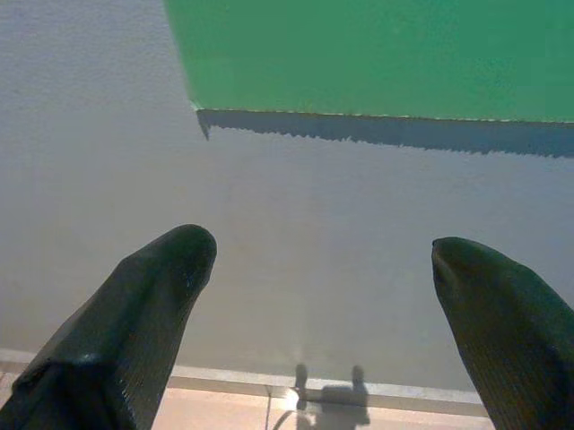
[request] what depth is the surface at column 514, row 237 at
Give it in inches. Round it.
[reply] 11 inches
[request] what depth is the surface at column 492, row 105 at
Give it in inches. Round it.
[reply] 7 inches
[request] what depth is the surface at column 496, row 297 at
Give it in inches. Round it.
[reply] 3 inches
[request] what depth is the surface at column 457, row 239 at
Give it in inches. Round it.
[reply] 4 inches
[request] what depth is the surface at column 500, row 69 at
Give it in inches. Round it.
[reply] 7 inches
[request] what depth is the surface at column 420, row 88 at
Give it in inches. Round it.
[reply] 7 inches
